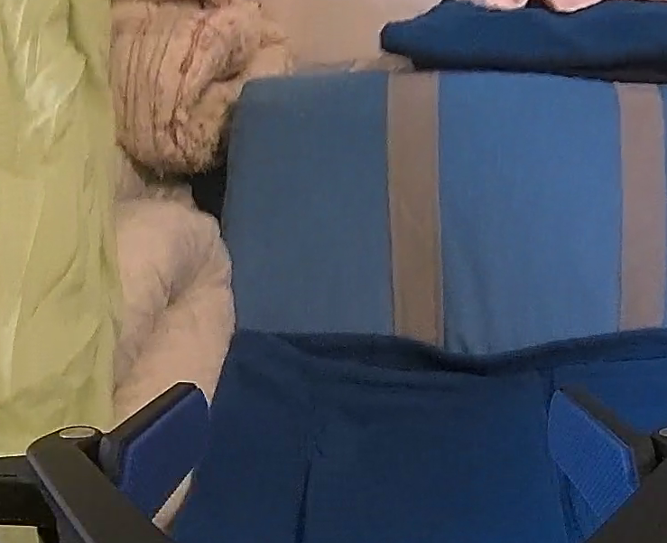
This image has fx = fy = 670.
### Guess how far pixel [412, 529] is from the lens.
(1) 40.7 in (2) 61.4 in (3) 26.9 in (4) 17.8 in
(4)

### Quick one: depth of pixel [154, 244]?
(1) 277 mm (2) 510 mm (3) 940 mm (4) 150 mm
(2)

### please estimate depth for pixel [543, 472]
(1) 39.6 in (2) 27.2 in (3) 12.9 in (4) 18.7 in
(4)

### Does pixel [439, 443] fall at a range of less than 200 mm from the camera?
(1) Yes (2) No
(2)

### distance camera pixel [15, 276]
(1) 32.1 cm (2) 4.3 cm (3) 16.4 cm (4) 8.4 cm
(1)

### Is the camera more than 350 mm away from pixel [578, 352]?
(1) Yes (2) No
(1)

